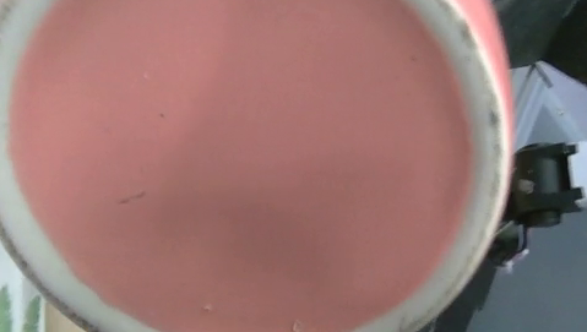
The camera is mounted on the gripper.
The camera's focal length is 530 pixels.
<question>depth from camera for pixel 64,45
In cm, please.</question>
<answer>~6.9 centimetres</answer>
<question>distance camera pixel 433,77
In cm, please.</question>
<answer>~6.8 centimetres</answer>
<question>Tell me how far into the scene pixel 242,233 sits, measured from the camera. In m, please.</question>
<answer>~0.074 metres</answer>
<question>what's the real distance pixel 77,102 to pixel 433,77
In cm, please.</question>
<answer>~4.6 centimetres</answer>
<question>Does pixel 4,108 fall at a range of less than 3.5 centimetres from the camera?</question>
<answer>no</answer>
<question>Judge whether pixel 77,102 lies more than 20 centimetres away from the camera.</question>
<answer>no</answer>
